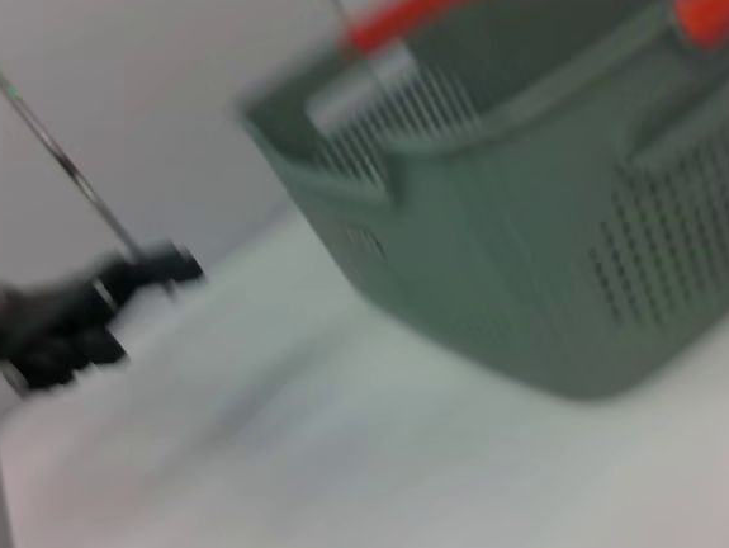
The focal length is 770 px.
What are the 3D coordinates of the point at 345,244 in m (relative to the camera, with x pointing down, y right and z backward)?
(-0.022, -0.014, -0.578)

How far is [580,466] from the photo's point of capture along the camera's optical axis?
40.6 centimetres

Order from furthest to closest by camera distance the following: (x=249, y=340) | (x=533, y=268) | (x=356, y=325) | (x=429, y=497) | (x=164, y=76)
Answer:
1. (x=164, y=76)
2. (x=249, y=340)
3. (x=356, y=325)
4. (x=429, y=497)
5. (x=533, y=268)

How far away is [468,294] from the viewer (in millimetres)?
444

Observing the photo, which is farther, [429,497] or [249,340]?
[249,340]

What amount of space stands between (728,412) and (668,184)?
4.71 inches

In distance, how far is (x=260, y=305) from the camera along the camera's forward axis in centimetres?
79.0

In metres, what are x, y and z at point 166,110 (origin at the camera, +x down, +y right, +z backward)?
(-0.187, -0.227, -0.893)

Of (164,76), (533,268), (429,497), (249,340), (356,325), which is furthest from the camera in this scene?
(164,76)

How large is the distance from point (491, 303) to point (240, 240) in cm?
59.0

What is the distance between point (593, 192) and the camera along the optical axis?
0.37m

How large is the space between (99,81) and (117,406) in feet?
1.17

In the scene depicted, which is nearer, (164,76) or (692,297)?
(692,297)

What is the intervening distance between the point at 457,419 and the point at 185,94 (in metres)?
0.58

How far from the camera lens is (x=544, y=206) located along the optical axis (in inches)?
14.37

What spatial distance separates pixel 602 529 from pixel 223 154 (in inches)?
27.10

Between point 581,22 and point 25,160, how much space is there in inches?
23.22

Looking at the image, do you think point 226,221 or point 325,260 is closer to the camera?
point 325,260

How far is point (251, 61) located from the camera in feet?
3.03

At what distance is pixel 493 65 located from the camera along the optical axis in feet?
2.30

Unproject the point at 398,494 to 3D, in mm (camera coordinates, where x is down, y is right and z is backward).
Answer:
(131, 20, -456)

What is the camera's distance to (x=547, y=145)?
349mm

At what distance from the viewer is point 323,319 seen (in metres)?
0.70
